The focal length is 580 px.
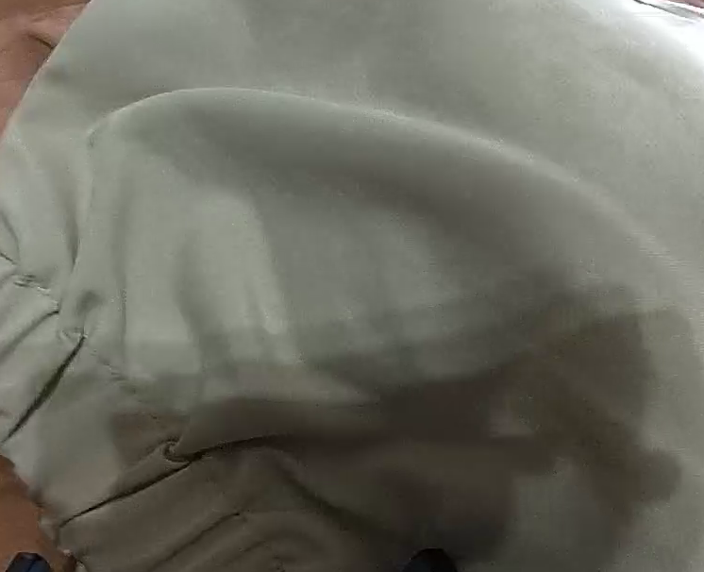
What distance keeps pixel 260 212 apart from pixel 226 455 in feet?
0.134

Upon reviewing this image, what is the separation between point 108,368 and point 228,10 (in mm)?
74

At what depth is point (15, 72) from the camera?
0.883 ft

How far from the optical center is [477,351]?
3.12 inches

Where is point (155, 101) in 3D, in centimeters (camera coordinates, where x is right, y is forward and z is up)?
(-3.2, 9.5, 3.4)

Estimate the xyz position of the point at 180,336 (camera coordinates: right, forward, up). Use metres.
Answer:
(-0.027, 0.088, -0.008)

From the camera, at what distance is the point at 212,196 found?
0.297ft

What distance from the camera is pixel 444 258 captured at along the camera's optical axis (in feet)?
0.263

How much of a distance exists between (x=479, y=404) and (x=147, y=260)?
0.186 feet

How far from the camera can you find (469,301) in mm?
79

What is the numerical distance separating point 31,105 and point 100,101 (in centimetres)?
1.8

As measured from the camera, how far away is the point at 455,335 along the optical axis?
0.080 meters

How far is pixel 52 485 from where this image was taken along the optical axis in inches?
3.42

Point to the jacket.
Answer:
[454,185]

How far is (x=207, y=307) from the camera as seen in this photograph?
88 mm
